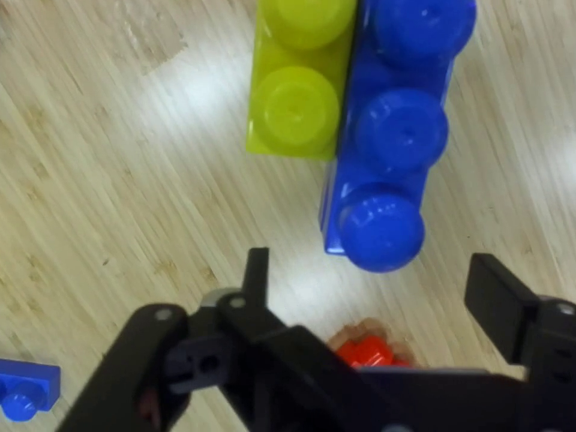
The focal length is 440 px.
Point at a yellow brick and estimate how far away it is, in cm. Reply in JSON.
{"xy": [306, 27], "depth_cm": 12.4}
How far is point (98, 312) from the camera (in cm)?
36.0
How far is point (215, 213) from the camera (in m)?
0.333
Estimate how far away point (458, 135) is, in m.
0.316
